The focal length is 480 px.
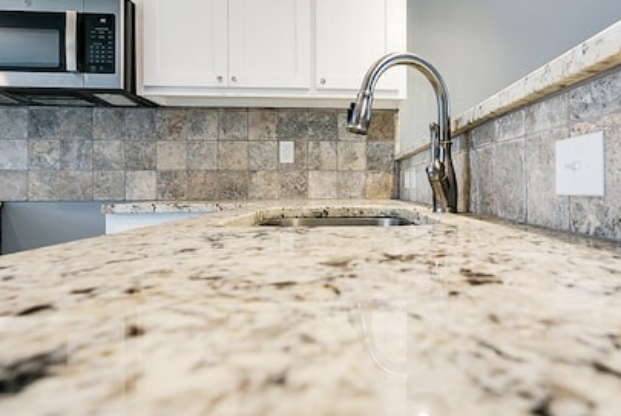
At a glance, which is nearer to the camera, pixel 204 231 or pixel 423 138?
pixel 204 231

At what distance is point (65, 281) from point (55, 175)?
2295 millimetres

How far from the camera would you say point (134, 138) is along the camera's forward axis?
240cm

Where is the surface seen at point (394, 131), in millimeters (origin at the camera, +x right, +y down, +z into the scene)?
(418, -376, 2332)

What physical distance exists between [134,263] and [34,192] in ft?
7.44

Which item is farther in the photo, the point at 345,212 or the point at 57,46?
the point at 57,46

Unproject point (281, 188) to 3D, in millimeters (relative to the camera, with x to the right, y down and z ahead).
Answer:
(-131, -97, 2393)

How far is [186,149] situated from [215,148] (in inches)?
5.2

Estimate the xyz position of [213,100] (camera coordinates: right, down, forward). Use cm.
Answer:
(-42, -48, 223)

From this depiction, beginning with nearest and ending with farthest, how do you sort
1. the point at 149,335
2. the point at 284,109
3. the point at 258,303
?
the point at 149,335 < the point at 258,303 < the point at 284,109

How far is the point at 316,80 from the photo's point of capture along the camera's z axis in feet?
6.79

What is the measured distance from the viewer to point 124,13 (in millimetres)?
1990

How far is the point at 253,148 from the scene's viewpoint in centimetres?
238

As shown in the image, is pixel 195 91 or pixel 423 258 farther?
pixel 195 91

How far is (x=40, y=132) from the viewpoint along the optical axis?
2.42 metres

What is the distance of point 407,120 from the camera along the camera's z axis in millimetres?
2259

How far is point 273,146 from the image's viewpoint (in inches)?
93.4

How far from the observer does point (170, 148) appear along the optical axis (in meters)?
2.39

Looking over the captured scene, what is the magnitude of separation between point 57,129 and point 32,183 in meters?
0.27

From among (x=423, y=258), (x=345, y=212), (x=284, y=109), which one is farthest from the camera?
(x=284, y=109)

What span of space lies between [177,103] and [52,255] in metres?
1.93

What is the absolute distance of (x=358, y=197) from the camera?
2.39 meters

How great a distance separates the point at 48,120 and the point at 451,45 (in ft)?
6.17
